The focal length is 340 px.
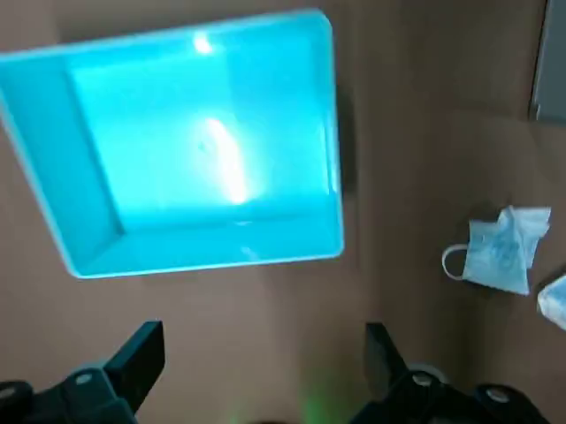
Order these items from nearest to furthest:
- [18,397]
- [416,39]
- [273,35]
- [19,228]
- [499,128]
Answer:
[18,397]
[273,35]
[416,39]
[499,128]
[19,228]

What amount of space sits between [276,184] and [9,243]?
407 mm

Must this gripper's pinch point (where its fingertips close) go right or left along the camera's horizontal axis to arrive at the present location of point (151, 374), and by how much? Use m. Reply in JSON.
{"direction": "left", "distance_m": 0.042}

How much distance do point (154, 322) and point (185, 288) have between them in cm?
40.5

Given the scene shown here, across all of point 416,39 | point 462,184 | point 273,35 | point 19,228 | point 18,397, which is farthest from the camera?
point 19,228

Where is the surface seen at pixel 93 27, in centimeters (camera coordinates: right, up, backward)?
(-21.9, 21.7, -38.8)

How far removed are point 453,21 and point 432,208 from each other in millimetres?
223

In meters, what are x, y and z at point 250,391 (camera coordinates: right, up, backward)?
(-0.060, -0.311, -0.606)

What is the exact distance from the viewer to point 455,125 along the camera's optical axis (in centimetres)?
42.1

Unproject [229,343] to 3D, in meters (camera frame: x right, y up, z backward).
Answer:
(-0.091, -0.208, -0.563)

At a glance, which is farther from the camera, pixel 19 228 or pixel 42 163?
pixel 19 228

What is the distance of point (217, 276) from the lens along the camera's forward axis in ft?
1.69

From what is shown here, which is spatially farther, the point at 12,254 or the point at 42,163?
the point at 12,254

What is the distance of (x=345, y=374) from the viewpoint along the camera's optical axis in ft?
1.92

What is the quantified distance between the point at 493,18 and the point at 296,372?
568 mm

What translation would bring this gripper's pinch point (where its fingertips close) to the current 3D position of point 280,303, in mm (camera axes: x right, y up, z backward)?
(2, -83, -374)

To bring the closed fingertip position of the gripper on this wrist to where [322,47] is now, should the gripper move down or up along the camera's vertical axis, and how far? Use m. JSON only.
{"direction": "up", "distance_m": 0.218}

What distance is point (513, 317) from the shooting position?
1.742 feet

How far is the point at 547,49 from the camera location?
374 millimetres

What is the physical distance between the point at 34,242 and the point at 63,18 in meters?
0.31

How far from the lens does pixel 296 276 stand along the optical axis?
51.0cm

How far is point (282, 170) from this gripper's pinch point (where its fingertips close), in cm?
31.3

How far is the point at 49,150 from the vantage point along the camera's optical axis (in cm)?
37.7

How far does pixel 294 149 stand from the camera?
0.44 m

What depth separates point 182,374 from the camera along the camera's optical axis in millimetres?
594

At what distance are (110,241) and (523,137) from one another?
55.5cm
